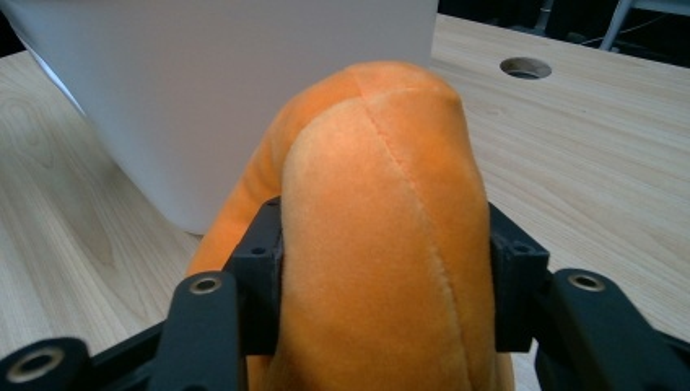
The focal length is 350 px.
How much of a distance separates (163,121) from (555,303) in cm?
16.2

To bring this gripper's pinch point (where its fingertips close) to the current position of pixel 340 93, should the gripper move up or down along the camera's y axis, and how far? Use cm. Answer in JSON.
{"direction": "up", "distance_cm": 3.1}

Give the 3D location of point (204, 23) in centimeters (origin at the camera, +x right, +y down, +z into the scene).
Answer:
(-5.5, -6.9, 14.0)

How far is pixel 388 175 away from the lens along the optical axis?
2.68 inches

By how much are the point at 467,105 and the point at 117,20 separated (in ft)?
0.884

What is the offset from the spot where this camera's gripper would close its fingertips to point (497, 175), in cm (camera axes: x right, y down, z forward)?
(10.0, -2.3, 13.8)

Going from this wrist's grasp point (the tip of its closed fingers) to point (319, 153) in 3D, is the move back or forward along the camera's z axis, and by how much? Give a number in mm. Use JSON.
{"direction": "back", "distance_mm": 40}

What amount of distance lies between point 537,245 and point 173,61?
0.145m

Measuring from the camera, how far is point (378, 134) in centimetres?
7.1

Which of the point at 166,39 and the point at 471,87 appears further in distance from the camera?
the point at 471,87

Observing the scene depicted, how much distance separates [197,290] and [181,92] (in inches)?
4.51

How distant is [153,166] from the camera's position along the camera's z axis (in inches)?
7.02

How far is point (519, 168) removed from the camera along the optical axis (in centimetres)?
25.3

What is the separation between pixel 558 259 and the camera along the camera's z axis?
0.651 feet

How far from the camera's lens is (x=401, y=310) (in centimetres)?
6.5

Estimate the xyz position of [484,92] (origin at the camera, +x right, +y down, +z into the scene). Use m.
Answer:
(0.131, -0.097, 0.328)

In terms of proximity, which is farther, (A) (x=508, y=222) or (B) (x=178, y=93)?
(B) (x=178, y=93)

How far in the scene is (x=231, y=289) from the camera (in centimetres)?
6.6

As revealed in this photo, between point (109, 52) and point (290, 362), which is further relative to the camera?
point (109, 52)

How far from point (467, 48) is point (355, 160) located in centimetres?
38.8

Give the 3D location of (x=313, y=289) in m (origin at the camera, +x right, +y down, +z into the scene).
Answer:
(-0.006, 0.018, 0.068)

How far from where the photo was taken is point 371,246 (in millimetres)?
66

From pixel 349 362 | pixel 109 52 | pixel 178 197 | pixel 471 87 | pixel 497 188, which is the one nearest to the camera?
pixel 349 362

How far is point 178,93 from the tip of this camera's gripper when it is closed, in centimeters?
10.4

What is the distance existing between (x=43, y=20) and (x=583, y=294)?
185mm

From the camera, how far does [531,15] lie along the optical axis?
183.3 centimetres

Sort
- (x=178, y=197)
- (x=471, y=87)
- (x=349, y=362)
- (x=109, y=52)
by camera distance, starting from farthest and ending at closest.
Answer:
(x=471, y=87) > (x=178, y=197) > (x=109, y=52) > (x=349, y=362)
